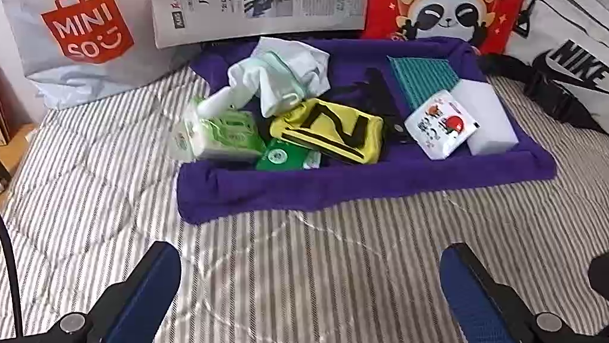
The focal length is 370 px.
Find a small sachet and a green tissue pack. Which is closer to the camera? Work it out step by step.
Small sachet: pixel (442, 124), depth ~ 36.7 cm
Green tissue pack: pixel (221, 139), depth ~ 30.2 cm
Compare the depths: 30.2 < 36.7
Closer: green tissue pack
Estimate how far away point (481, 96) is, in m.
0.367
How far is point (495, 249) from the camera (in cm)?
30.3
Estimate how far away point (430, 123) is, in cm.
37.6
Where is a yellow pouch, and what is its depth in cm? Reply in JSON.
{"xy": [329, 130], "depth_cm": 34.2}
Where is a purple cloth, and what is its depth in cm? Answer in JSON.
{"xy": [365, 178], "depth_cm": 31.9}
